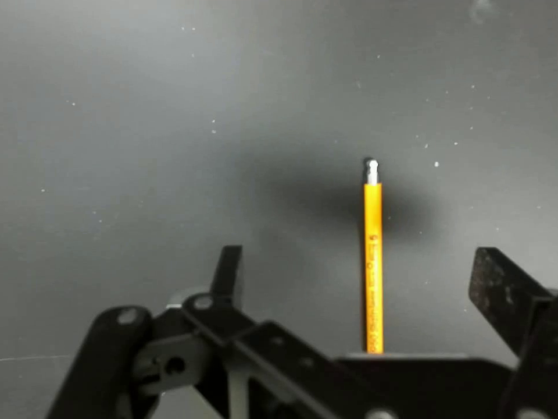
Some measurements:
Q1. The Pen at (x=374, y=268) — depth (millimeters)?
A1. 216mm

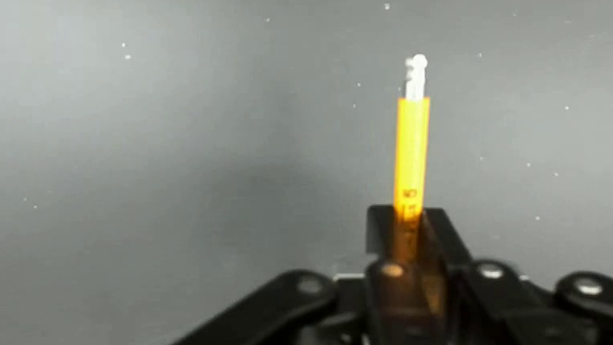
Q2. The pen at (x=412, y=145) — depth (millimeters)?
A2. 166mm

